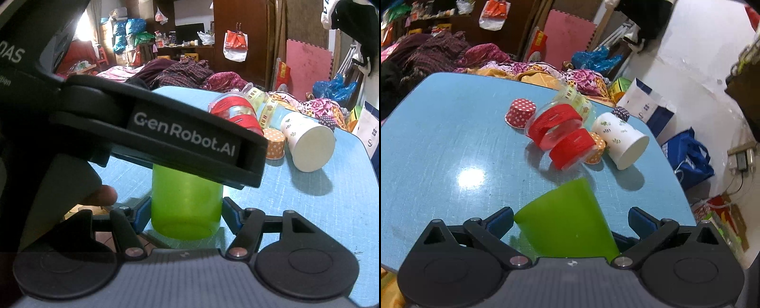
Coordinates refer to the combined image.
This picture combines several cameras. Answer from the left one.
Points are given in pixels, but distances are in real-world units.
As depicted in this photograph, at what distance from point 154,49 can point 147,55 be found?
171 millimetres

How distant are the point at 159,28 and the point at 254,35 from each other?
174.2 cm

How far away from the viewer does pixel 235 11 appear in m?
1.67

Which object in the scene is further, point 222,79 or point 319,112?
point 222,79

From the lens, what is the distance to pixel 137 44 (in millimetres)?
2481

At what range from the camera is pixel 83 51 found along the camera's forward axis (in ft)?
7.65

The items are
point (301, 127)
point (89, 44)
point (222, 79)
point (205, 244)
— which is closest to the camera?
point (205, 244)

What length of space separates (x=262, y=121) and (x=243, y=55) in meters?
2.23

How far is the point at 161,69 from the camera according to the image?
121.5 centimetres

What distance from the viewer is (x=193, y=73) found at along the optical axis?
4.015 ft

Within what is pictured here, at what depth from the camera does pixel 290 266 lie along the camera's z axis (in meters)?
0.04

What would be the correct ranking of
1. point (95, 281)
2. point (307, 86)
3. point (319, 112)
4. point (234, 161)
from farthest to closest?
point (307, 86) → point (319, 112) → point (234, 161) → point (95, 281)

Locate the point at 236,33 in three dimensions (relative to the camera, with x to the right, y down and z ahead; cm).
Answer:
(64.9, -165.1, 183.4)

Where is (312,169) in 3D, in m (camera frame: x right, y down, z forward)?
(0.175, 0.014, 0.202)

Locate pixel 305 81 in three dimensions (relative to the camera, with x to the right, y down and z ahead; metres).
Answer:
(1.735, -1.131, 1.963)

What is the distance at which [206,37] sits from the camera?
7.341 feet

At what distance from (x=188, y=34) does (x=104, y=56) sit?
167.2 cm

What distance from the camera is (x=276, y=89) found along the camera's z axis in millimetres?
2117

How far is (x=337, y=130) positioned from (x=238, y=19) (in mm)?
2315

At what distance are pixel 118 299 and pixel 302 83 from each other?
2849 millimetres

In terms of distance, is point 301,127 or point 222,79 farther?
point 222,79

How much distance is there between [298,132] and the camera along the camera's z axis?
0.623ft

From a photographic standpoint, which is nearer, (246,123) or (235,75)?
(246,123)
